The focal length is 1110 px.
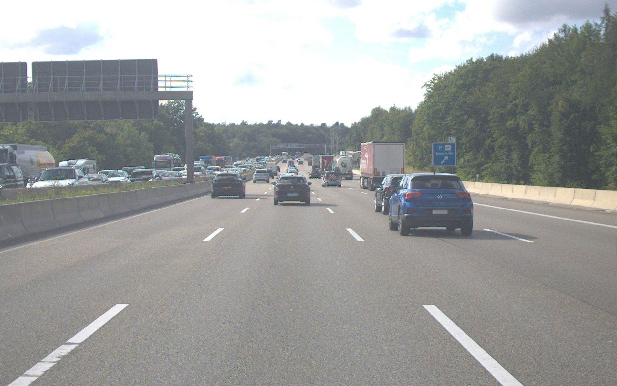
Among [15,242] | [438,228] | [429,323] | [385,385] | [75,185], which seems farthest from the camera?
[75,185]

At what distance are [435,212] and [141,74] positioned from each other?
5713 cm

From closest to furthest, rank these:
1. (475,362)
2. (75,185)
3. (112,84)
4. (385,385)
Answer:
(385,385) → (475,362) → (75,185) → (112,84)

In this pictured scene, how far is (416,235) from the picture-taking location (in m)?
26.1

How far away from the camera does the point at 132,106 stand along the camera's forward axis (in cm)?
7987

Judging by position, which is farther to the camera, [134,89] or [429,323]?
[134,89]

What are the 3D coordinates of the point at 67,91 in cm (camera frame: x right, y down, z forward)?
(-1704, -715, 7821)

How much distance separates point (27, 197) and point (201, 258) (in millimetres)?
12769

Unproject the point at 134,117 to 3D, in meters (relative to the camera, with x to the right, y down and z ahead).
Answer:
(-12.58, -5.40, 79.77)

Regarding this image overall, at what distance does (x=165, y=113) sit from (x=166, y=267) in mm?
62988

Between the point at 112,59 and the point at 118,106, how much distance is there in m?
3.33

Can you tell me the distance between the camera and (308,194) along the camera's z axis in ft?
165

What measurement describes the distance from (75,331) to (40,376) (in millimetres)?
2238

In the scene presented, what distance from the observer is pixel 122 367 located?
28.7 ft

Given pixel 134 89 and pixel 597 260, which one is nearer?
pixel 597 260

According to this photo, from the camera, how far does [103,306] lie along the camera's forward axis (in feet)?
41.5

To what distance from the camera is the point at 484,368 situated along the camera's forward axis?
8639mm

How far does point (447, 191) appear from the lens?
2536cm

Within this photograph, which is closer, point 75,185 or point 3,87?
point 75,185

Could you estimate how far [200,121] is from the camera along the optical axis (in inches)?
3096

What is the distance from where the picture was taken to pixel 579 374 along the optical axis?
846 cm

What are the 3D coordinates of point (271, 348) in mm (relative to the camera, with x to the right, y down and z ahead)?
(-322, 1344, 9614)

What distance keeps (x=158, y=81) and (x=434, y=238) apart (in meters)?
56.8
